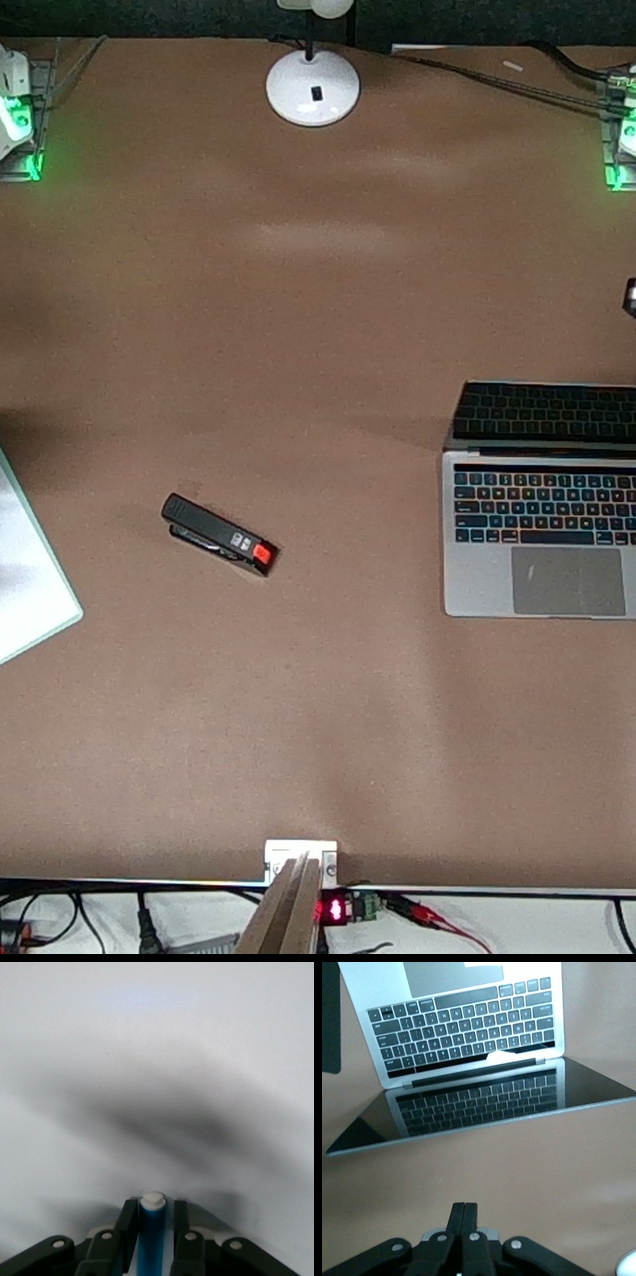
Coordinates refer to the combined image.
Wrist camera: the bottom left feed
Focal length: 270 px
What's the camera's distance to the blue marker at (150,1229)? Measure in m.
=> 0.152
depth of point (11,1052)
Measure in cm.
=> 16.1
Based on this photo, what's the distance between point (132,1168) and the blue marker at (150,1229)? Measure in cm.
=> 3.6
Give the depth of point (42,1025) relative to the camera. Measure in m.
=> 0.157
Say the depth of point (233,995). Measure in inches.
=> 5.6
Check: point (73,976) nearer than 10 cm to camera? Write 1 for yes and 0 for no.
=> 0
